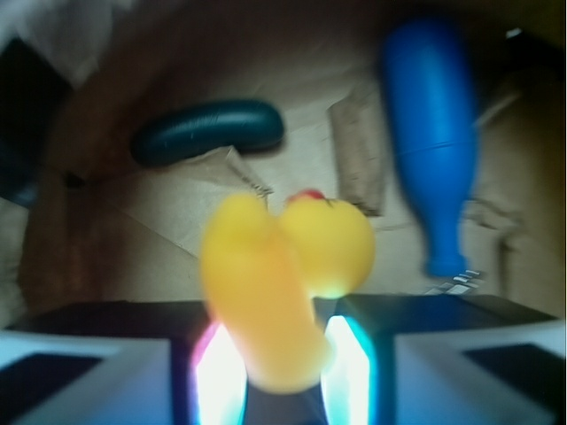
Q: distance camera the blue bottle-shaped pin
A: 11.9 cm
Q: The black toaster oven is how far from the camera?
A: Not visible
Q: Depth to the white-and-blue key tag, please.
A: No white-and-blue key tag in this image
